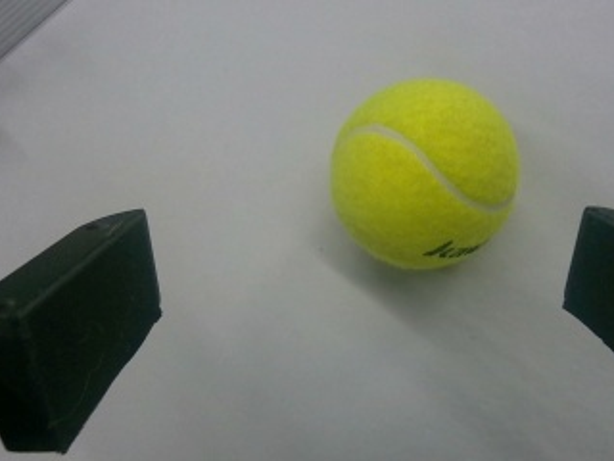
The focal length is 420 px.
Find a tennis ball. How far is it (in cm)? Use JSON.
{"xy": [425, 173], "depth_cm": 12.1}
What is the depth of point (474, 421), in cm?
14.2
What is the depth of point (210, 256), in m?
0.197
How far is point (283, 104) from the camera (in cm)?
22.7
